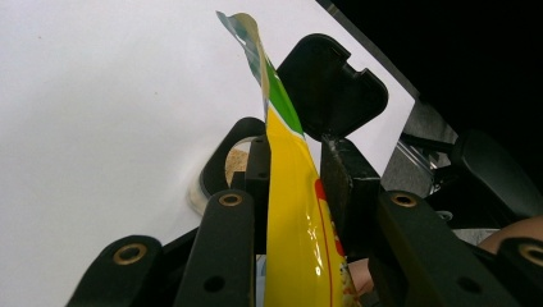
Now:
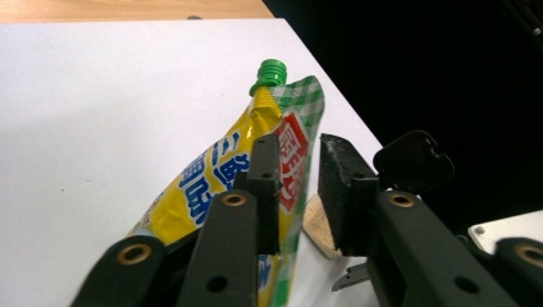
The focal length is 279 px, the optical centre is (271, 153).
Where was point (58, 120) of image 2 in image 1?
out of view
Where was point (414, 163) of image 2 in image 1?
[322, 90]
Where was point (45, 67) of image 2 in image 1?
out of view
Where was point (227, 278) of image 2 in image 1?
on the gripper
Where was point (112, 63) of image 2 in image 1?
out of view
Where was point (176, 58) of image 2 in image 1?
out of view
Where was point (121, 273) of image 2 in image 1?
on the gripper
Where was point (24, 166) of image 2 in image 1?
out of view
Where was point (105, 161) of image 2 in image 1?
out of view
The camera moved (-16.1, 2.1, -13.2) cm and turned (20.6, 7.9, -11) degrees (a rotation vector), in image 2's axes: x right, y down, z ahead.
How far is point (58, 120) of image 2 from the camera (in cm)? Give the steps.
Match in image 1: out of view, so can't triangulate
Depth: about 23.6 cm
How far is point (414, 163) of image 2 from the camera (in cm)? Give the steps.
Match in image 1: (322, 90)
Lens distortion: small
With the camera's turn undone = (322, 90) rotated by (-20.6, -7.9, 11) degrees = (284, 198)
Parallax in x = 284 - 414 = -130 px
Pixels from centre = 284 - 271 = 13 px
Depth = (focal length * move right - pixels from centre * move ahead) / parallax = (279 * (-16.1) - 13 * (-13.2)) / (-130) = (-4491.9 - (-171.6)) / (-130) = -4320.3 / (-130) = 33.2 cm
